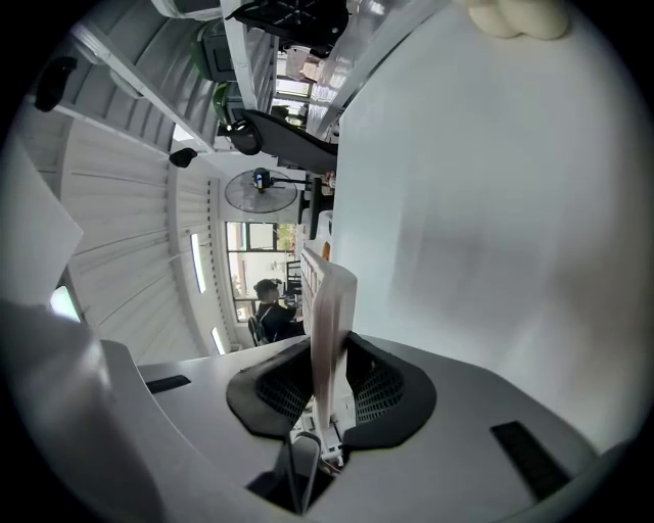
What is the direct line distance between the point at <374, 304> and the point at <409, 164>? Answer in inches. 8.8 in
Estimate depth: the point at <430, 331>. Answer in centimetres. 15.1 cm
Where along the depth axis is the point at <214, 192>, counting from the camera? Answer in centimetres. 348.3 cm
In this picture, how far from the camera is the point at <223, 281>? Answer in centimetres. 412.4 cm
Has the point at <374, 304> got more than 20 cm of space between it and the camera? yes
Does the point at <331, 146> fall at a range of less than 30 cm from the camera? no
